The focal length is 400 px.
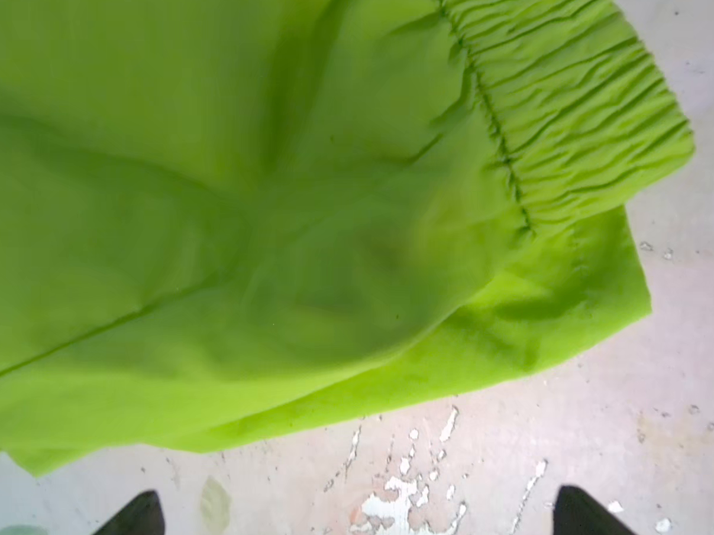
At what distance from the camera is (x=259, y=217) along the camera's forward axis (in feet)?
0.545

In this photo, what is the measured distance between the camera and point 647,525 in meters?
0.182

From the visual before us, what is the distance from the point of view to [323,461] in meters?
0.186

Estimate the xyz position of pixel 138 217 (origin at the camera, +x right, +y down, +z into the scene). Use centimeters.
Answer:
(-9.2, -2.0, 16.8)

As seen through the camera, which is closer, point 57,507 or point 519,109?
point 519,109

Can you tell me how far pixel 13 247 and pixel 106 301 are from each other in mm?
45

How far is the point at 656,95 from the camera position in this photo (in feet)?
0.448

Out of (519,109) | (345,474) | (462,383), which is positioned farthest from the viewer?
(345,474)

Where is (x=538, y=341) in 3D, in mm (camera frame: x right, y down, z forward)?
(73, 28, 160)

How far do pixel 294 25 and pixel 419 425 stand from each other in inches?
6.56

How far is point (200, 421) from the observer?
0.170 metres

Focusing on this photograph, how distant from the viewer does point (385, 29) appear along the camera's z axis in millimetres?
149

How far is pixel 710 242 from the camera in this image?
0.520ft

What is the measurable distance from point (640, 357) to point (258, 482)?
0.180m

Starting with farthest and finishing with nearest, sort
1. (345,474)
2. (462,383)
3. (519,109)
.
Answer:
(345,474) → (462,383) → (519,109)

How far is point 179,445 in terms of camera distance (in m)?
0.181

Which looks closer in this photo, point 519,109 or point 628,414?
point 519,109

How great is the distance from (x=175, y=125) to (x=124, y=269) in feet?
0.198

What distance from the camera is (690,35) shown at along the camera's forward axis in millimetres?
147

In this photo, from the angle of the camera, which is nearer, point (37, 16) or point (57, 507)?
point (37, 16)

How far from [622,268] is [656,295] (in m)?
0.026

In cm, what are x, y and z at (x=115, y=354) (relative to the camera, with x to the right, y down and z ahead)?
(-10.1, 3.4, 16.6)

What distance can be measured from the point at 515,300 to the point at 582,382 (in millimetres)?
48
